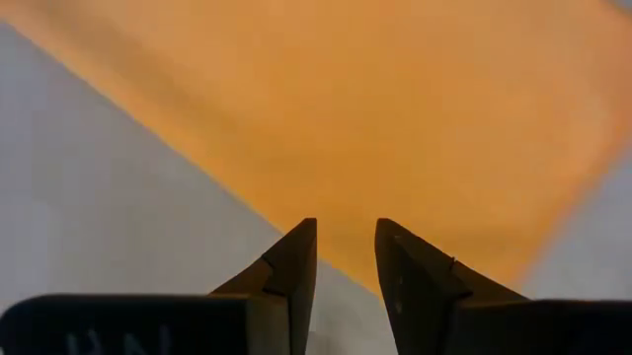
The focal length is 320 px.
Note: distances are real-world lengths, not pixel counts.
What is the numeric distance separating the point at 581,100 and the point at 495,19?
65mm

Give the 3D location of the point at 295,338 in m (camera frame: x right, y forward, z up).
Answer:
(-0.005, 0.066, -0.033)

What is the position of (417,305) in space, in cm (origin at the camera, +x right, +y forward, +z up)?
(2.3, 7.5, -3.0)

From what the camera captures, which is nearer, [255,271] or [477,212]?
[255,271]

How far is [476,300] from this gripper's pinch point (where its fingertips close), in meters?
0.056

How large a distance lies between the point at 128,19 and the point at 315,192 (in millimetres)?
126

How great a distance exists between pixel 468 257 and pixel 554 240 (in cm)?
5.2

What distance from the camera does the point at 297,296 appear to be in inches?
2.61

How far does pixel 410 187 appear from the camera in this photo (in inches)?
6.77

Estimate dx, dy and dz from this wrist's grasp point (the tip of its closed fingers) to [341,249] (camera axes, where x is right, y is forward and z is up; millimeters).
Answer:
(2, 65, -19)

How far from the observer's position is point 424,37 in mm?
162

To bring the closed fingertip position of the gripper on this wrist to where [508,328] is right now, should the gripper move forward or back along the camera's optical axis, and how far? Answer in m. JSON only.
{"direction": "back", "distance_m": 0.065}

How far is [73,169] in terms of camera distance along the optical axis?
163mm

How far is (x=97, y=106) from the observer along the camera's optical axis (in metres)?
0.159

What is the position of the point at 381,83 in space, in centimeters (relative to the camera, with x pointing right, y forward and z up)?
(3.2, 16.4, 5.0)

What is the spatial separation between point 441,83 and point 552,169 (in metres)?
0.080

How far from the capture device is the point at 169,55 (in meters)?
0.157

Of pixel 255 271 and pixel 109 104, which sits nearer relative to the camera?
pixel 255 271

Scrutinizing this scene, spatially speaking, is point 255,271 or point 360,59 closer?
point 255,271

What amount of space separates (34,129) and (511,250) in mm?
262

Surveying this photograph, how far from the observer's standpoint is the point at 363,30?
0.160 m

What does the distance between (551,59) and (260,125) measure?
0.157 metres

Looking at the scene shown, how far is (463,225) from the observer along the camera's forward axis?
176 mm

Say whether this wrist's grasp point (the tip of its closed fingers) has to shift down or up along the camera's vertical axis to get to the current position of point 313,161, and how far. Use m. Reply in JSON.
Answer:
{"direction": "up", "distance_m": 0.029}

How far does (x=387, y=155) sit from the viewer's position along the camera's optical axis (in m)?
0.169
